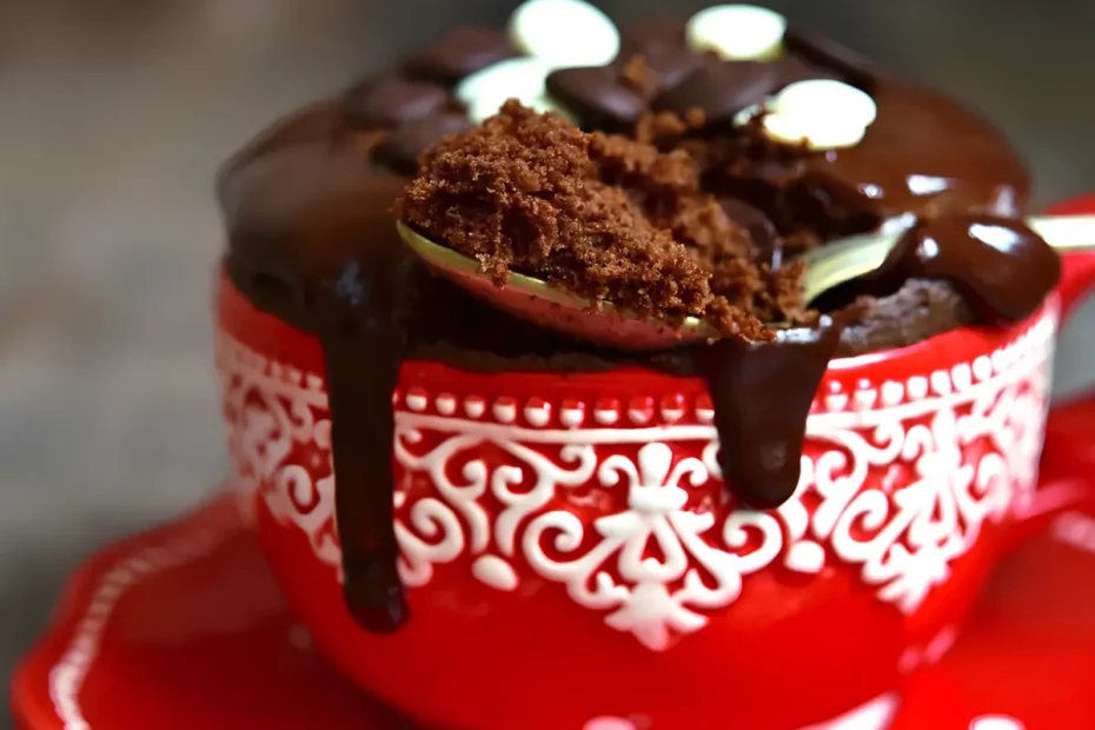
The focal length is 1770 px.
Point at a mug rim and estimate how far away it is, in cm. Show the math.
Pixel: (838, 366)
Edges: (220, 331), (1056, 307)
Size in pixels = sqrt((1056 - 220)**2 + (331 - 307)**2) = 836 px
Real size ~ 9.3 cm
Depth = focal length * real size / size in pixels = 1770 * 9.3 / 836 = 19.7 cm
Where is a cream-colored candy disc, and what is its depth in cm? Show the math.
Pixel: (813, 131)
Edges: (763, 126), (863, 134)
Size in pixels = sqrt((863 - 763)**2 + (134 - 126)**2) = 100 px
Real size ~ 1.2 cm
Depth = focal length * real size / size in pixels = 1770 * 1.2 / 100 = 21.2 cm
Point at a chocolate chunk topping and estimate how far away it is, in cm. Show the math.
Pixel: (721, 90)
Edges: (654, 105), (778, 75)
Size in pixels = sqrt((778 - 654)**2 + (105 - 75)**2) = 128 px
Real size ~ 1.5 cm
Depth = focal length * real size / size in pixels = 1770 * 1.5 / 128 = 20.7 cm
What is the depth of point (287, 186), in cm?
20.7
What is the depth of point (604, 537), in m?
0.191
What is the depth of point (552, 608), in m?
0.196
